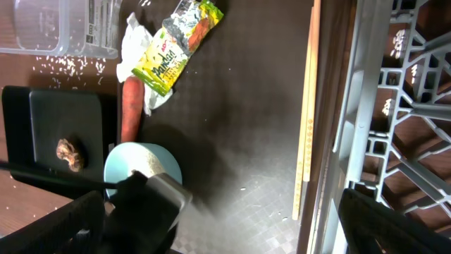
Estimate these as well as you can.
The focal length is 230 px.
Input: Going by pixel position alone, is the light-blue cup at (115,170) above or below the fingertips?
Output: Above.
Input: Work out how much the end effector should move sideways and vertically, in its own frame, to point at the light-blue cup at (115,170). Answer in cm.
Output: Left 15.0 cm, down 11.5 cm.
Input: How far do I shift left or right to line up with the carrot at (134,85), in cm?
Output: Left 12.7 cm.
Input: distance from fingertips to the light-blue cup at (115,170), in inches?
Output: Around 10.5 in.
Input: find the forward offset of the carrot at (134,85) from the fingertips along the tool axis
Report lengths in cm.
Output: Around 24.3 cm.
